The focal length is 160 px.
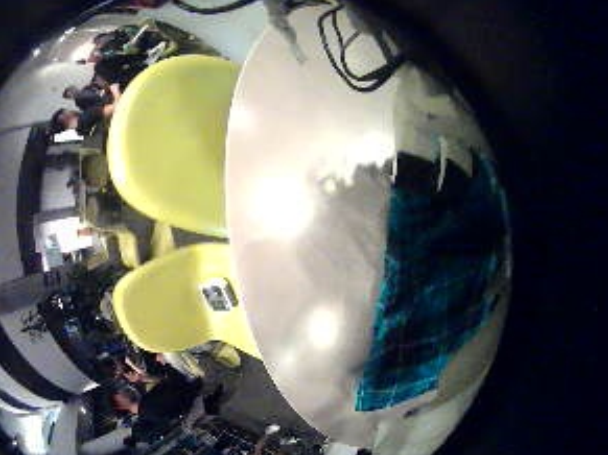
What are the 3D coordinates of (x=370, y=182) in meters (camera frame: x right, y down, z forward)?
(0.057, -0.037, 0.135)

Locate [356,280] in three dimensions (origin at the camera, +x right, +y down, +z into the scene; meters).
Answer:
(0.048, 0.044, 0.140)

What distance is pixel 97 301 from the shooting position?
89.1cm

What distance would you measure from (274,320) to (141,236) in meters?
2.509

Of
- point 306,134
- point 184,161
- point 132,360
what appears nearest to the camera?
point 306,134

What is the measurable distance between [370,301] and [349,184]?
0.101 metres

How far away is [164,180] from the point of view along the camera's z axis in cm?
19.7

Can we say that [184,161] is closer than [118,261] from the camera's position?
Yes

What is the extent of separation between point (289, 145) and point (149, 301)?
664 mm

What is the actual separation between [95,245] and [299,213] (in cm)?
463.7

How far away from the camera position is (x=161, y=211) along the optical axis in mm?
193

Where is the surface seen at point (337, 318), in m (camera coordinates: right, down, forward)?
(0.038, 0.084, 0.144)

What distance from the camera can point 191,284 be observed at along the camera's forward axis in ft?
1.730

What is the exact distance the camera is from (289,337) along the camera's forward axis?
15.4 cm

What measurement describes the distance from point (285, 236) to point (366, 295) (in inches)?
3.63

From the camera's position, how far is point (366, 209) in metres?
0.137

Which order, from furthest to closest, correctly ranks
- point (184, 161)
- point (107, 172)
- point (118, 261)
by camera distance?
point (118, 261), point (107, 172), point (184, 161)

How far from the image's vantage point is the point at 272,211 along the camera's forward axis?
152 mm

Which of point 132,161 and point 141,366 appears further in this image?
point 141,366

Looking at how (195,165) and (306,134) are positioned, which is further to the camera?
(195,165)

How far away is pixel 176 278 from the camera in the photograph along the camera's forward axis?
450mm

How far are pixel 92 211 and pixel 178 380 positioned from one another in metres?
3.087

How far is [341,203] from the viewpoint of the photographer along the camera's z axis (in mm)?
141
